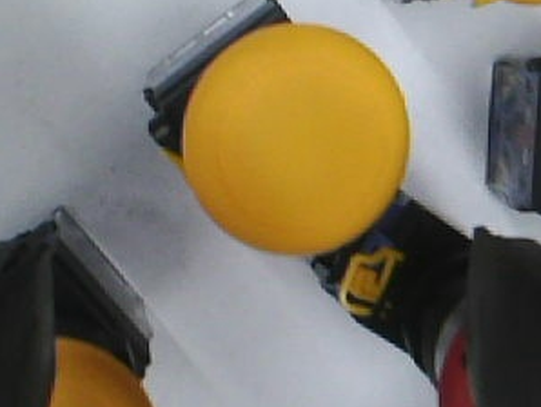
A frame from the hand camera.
<question>Need depth of pixel column 429, row 113 from the camera.
(A) 9.1 in (B) 4.7 in</question>
<answer>(A)</answer>
<question>Need depth of pixel column 525, row 148 from the camera.
(A) 5.9 in (B) 4.0 in (C) 8.5 in (D) 2.8 in</question>
<answer>(C)</answer>
<question>Need depth of pixel column 362, row 293 from the camera.
(A) 12.2 in (B) 7.8 in</question>
<answer>(B)</answer>
